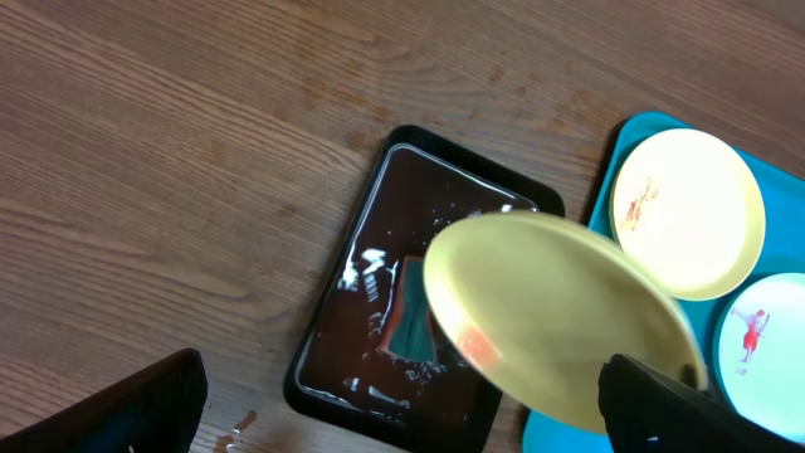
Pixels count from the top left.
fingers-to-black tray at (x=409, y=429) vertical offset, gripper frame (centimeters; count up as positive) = -27.0
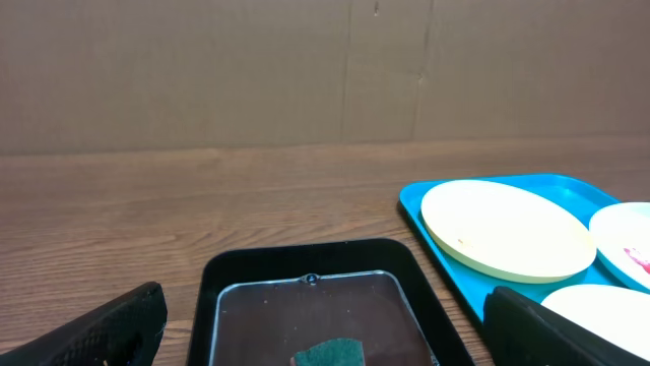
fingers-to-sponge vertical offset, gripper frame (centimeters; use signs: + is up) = -13.7
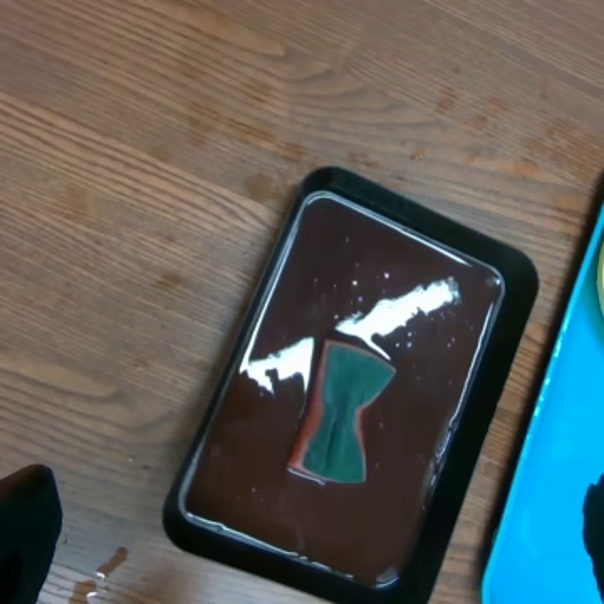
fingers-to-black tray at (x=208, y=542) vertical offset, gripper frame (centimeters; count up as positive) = -23.8
